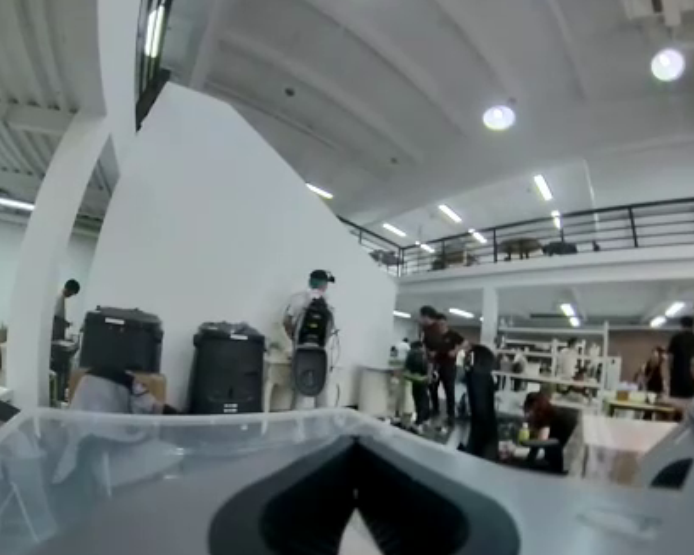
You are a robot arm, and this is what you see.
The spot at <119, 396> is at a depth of 0.94 m.
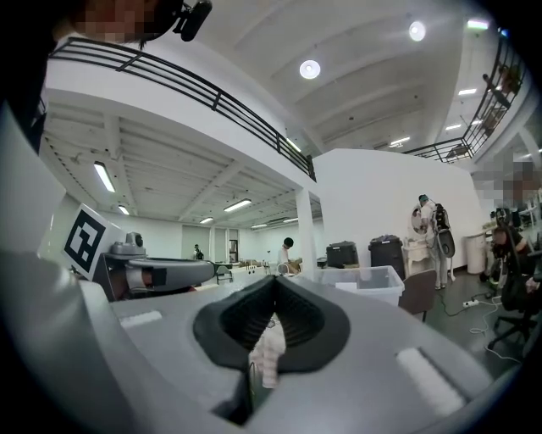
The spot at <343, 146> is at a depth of 6.06 m.
